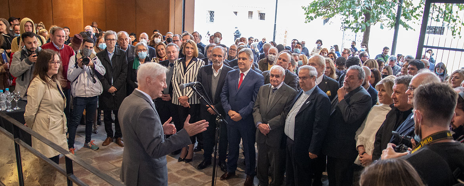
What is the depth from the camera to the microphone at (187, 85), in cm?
280.5
